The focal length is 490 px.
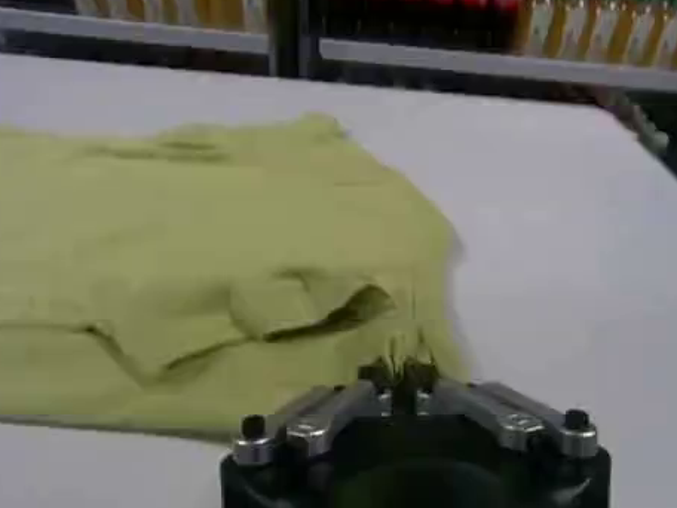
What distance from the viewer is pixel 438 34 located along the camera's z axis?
3.616ft

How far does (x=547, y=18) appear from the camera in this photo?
3.424ft

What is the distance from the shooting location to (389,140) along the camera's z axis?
52.6 centimetres

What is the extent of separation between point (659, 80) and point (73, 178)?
119.5 centimetres

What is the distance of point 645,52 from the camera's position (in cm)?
105.4

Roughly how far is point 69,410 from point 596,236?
0.382 meters

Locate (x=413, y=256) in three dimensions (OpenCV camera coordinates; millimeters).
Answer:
(53, 2, 345)

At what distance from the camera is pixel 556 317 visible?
0.307 metres

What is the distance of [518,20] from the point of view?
42.09 inches

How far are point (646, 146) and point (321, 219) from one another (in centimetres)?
114.0

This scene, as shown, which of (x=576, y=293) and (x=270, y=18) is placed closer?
(x=576, y=293)

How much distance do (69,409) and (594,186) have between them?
46.4 cm

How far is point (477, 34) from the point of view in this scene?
109.3 cm

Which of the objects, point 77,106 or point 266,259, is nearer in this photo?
point 266,259

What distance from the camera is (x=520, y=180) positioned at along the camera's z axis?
0.467 metres

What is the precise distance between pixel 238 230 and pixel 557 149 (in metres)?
0.373

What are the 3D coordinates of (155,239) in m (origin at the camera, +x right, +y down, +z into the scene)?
(-0.127, -0.009, 0.357)

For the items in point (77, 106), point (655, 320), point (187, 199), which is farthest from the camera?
point (77, 106)

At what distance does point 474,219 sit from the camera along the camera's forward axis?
406 mm

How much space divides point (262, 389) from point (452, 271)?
163mm

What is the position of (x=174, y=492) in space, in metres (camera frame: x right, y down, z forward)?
(-0.068, 0.100, 0.209)

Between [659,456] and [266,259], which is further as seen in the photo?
[266,259]

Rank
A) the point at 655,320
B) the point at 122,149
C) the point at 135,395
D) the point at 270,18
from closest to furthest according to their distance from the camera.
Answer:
the point at 135,395, the point at 655,320, the point at 122,149, the point at 270,18
